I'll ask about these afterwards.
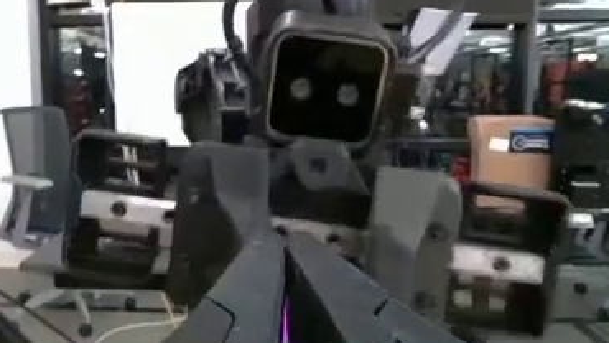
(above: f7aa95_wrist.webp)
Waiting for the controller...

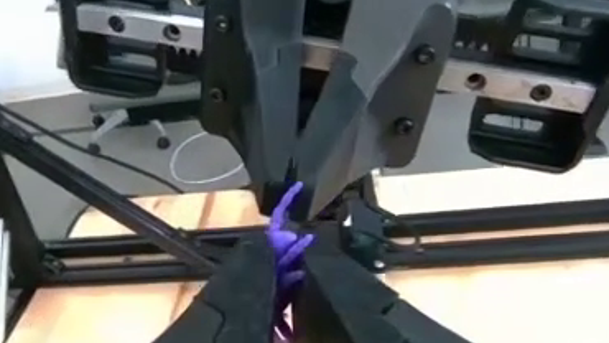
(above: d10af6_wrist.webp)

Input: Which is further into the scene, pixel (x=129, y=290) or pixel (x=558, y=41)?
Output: pixel (x=129, y=290)
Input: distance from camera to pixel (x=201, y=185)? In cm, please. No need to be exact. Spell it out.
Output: two hundred thirty-three centimetres
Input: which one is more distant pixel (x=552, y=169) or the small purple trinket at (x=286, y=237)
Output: pixel (x=552, y=169)
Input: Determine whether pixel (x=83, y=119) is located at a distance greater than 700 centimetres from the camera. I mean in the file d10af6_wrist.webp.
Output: no
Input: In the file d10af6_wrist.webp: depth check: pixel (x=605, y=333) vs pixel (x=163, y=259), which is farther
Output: pixel (x=163, y=259)
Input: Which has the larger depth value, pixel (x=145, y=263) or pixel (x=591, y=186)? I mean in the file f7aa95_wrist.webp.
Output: pixel (x=591, y=186)
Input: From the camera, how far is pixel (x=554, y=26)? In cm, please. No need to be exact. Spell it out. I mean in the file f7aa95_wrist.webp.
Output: three hundred fifty-eight centimetres
